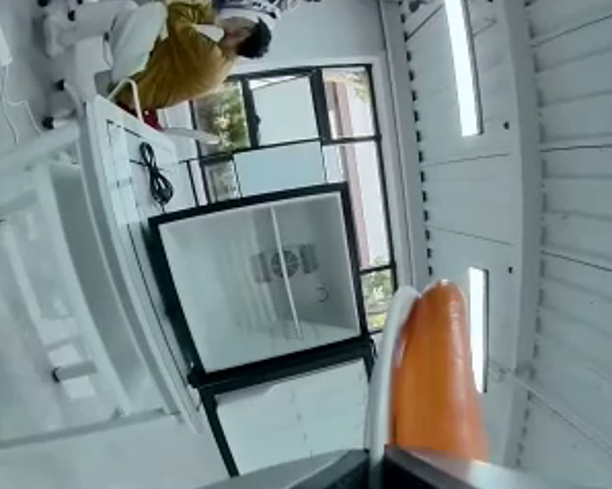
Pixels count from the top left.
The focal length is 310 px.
[INFO] the surface at [257, 181] distance from the surface at [270, 270]: 8.1 feet
[INFO] camera range to the surface at [194, 120]: 12.0 feet
[INFO] the surface at [417, 120] camera depth: 11.1 feet
[INFO] distant one of the surface at [270, 270], the surface at [257, 181]: the surface at [257, 181]
[INFO] distance from camera to the surface at [341, 118]: 12.3 feet
